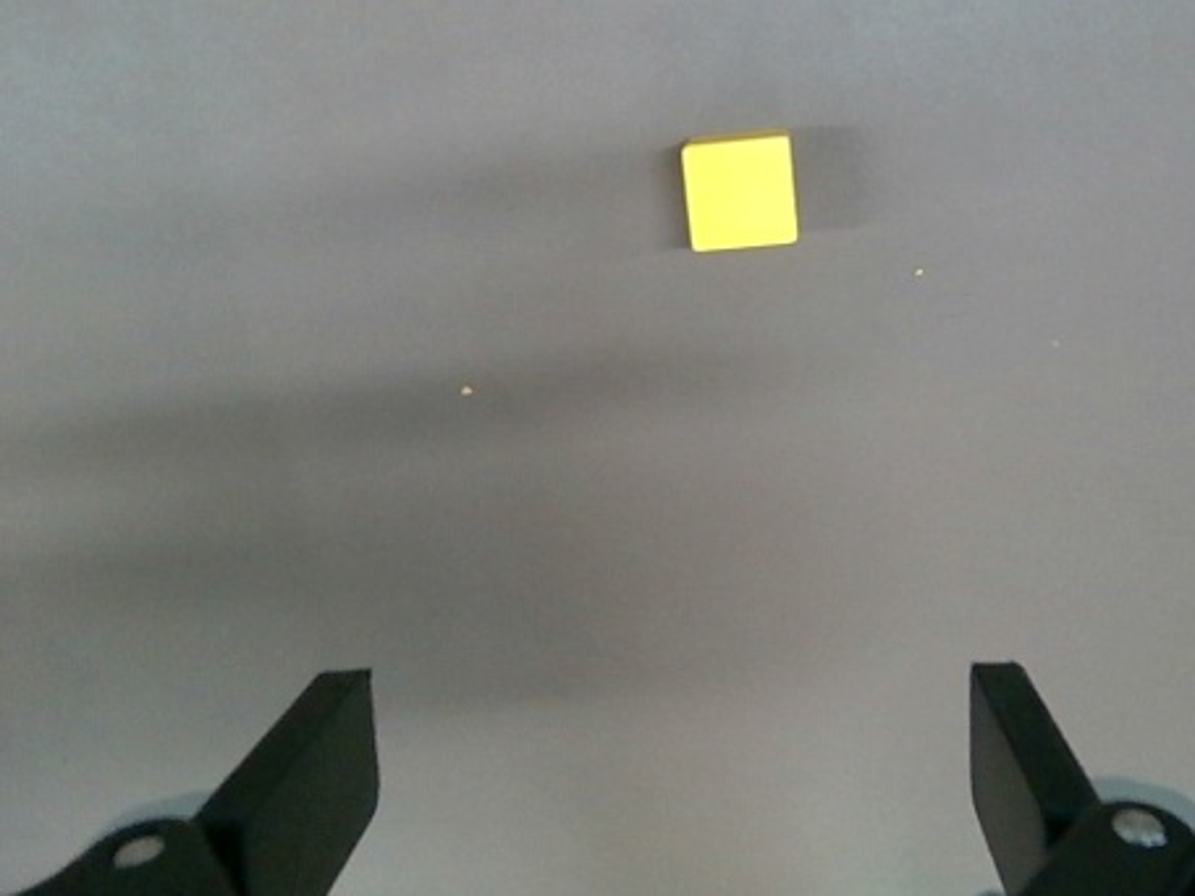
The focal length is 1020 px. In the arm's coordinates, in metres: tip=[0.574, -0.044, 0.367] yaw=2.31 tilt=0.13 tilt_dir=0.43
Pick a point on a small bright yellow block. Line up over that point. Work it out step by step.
Small bright yellow block: pixel (742, 200)
Where the gripper would land: (741, 257)
Offset right in the picture ≈ 0.003 m
Offset up in the picture ≈ 0.036 m
Picture right, in the arm's axes = (cos(yaw), sin(yaw)) = (cos(2.31), sin(2.31)) = (-0.674, 0.739)
Picture up, in the arm's axes = (-sin(yaw), cos(yaw)) = (-0.739, -0.674)
Move = offset right · picture right + offset up · picture up = 0.003 · (-0.674, 0.739) + 0.036 · (-0.739, -0.674) = (-0.029, -0.022) m
Target = tip + move = (0.574, -0.044) + (-0.029, -0.022) = (0.545, -0.066) m
Distance to move = √((-0.029)² + (-0.022)²) = 0.036 m
Already lined up (within 0.02 m)? 0.036 ≥ 0.02, so no
